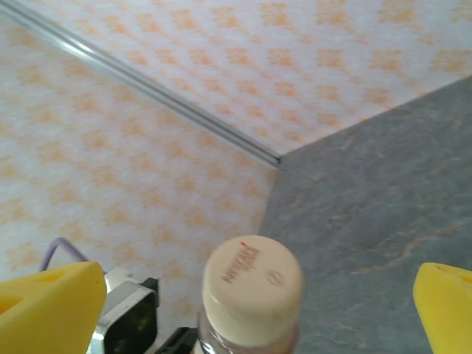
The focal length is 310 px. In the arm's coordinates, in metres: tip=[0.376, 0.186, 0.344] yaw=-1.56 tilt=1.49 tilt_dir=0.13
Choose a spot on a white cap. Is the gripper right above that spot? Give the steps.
White cap: pixel (252, 284)
Spot straight below the gripper: (267, 280)
Offset right in the image ≈ -0.003 m
Offset up in the image ≈ 0.000 m
Image right, in the arm's axes = (cos(yaw), sin(yaw)) = (cos(-1.56), sin(-1.56)) = (0.011, -1.000)
Image up, in the arm's axes = (-sin(yaw), cos(yaw)) = (1.000, 0.011)
Move = offset right × image right + offset up × image up = -0.003 × (0.011, -1.000) + 0.000 × (1.000, 0.011) = (0.000, 0.003) m
Target = tip + move = (0.376, 0.186) + (0.000, 0.003) = (0.376, 0.189) m
Distance to move = √(0.000² + 0.003²) = 0.003 m
Lined up (within 0.02 m)? 0.003 < 0.02, so yes
